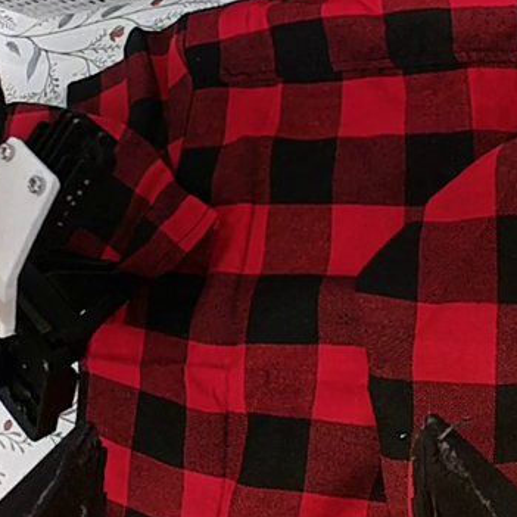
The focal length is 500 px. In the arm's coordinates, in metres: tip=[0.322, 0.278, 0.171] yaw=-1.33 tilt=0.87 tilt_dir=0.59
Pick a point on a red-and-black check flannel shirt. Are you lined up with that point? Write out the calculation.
Red-and-black check flannel shirt: at (401, 198)
Where the gripper would land if lowered vertically: (373, 398)
Offset right in the image: about 0.021 m
Offset up in the image: about 0.102 m
Image right, in the arm's axes = (cos(yaw), sin(yaw)) = (cos(-1.33), sin(-1.33)) = (0.238, -0.971)
Image up, in the arm's axes = (-sin(yaw), cos(yaw)) = (0.971, 0.238)
Move = offset right * image right + offset up * image up = 0.021 * (0.238, -0.971) + 0.102 * (0.971, 0.238) = (0.104, 0.004) m
Target = tip + move = (0.322, 0.278) + (0.104, 0.004) = (0.426, 0.282) m
Distance to move = sqrt(0.104^2 + 0.004^2) = 0.104 m
Lined up (within 0.02 m)? 0.104 >= 0.02, so no
